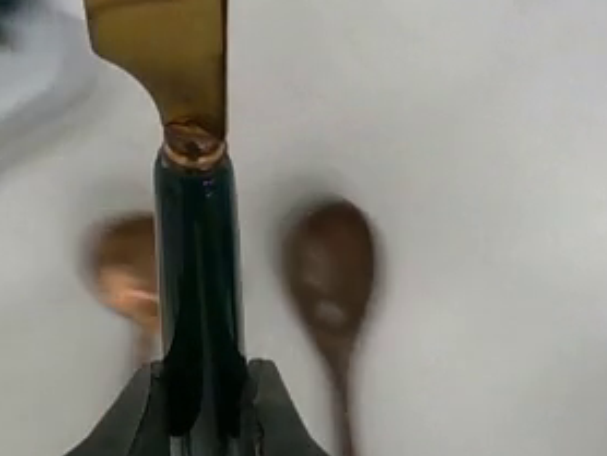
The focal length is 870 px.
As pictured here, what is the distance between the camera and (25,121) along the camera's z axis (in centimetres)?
27.1

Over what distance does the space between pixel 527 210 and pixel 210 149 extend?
0.652 feet

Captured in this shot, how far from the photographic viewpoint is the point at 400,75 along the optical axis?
27.6 centimetres

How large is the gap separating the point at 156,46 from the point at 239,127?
0.178 metres

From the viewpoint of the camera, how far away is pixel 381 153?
0.926 feet

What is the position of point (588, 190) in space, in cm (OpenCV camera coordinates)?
(9.2, -1.2, 28.8)

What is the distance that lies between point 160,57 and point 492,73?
19.3 centimetres

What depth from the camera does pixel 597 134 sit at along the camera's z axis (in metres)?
0.284

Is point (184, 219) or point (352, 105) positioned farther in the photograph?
point (352, 105)

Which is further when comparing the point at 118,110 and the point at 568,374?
the point at 568,374

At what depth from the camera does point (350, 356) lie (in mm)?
294

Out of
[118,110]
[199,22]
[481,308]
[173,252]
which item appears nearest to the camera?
[199,22]

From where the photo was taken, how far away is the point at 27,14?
260 mm

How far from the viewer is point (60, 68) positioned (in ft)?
0.871

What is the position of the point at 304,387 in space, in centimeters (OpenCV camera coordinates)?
(0.0, 5.6, 30.1)

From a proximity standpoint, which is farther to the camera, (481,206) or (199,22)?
(481,206)

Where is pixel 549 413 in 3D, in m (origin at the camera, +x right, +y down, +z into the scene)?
(0.086, 0.066, 0.308)

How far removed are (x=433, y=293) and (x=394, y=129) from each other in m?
0.057

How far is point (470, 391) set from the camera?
304 millimetres

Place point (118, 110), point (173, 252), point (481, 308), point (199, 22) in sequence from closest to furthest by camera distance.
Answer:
point (199, 22) → point (173, 252) → point (118, 110) → point (481, 308)

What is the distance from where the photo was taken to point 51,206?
0.281 m

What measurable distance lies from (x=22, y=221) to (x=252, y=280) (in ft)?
0.259

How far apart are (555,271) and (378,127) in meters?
0.078
